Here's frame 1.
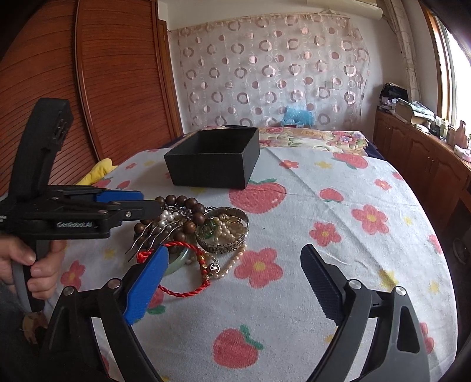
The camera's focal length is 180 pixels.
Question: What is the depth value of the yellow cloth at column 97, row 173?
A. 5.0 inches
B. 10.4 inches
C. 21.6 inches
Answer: C

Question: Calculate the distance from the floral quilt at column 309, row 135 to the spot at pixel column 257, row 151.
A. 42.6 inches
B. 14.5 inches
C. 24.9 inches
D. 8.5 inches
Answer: A

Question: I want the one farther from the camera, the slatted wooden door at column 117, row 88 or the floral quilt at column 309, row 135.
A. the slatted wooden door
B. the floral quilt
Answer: B

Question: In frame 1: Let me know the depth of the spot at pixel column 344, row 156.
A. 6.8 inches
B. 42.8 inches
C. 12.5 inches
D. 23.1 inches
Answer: C

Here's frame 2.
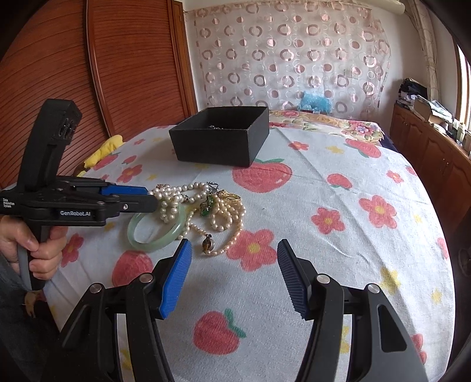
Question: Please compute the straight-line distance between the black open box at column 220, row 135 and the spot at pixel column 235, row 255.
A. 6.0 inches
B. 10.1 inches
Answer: A

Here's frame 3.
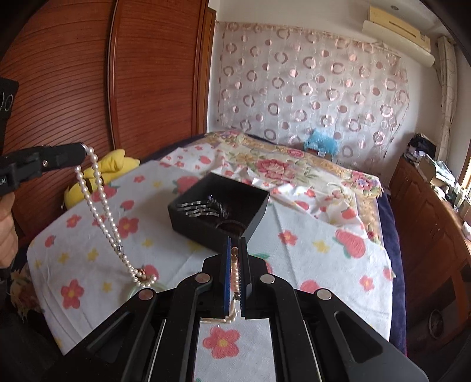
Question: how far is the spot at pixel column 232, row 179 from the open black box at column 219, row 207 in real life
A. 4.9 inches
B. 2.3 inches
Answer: B

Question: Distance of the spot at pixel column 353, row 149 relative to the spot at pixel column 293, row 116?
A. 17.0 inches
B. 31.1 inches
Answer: B

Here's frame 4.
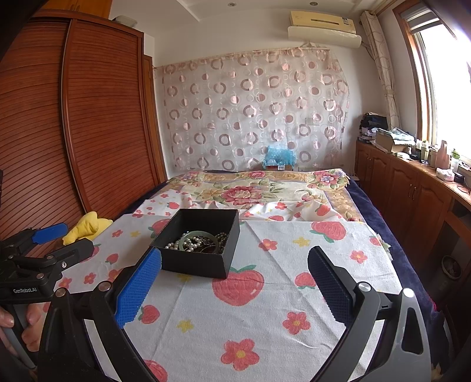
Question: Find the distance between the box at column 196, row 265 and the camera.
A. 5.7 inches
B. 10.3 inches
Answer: B

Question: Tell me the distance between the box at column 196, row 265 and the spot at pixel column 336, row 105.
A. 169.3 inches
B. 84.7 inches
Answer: B

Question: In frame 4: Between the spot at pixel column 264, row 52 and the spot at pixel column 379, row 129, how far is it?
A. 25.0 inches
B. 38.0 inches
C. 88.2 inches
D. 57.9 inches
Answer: D

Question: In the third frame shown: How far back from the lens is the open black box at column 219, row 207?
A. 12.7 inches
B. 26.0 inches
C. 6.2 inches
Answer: A

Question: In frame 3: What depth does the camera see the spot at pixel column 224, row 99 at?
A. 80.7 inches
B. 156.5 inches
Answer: A

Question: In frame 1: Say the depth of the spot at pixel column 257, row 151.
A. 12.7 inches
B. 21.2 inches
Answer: A

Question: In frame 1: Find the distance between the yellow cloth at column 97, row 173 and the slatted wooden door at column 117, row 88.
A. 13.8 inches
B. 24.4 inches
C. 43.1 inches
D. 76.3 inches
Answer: B

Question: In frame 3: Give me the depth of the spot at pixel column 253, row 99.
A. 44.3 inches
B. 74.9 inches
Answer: B

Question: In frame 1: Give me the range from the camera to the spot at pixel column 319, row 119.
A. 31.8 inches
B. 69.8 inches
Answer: B

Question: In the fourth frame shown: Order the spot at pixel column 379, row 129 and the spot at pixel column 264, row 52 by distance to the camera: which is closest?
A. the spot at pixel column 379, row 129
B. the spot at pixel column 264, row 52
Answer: A

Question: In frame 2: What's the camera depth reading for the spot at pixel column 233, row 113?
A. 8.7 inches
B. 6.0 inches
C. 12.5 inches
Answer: C

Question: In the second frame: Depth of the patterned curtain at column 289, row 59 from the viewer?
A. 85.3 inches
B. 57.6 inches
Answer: B

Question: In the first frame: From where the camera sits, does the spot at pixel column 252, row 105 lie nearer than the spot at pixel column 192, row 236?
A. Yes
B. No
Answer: B

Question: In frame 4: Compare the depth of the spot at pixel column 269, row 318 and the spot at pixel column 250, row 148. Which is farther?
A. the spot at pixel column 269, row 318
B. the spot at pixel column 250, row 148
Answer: B

